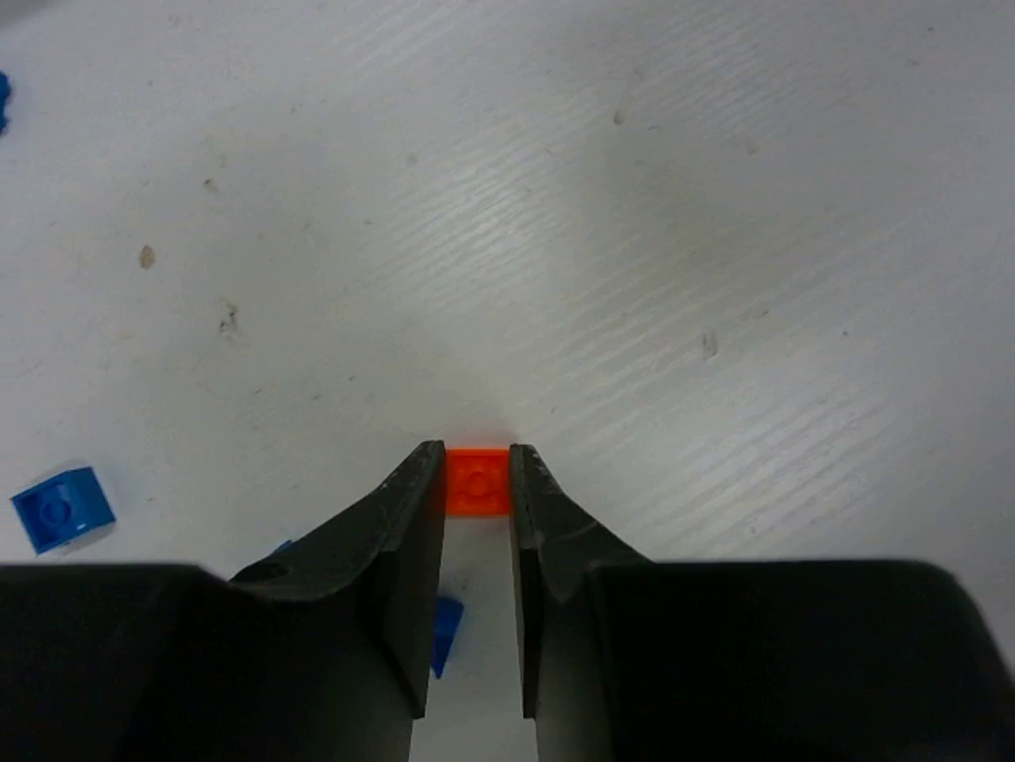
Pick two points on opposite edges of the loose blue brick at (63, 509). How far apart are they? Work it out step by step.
True span ≈ 1.6 cm
Edge pixels: (49, 479), (77, 538)
Apparent span = sqrt((77 - 49)^2 + (538 - 479)^2) = 65 px
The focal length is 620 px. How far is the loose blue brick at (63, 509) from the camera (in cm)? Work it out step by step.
Depth = focal length * true span / apparent span = 620 * 1.6 / 65 = 15.3 cm
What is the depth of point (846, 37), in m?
0.153
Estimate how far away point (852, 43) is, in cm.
15.3
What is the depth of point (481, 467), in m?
0.152
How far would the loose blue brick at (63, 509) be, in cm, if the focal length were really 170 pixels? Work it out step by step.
Depth = focal length * true span / apparent span = 170 * 1.6 / 65 = 4.2 cm
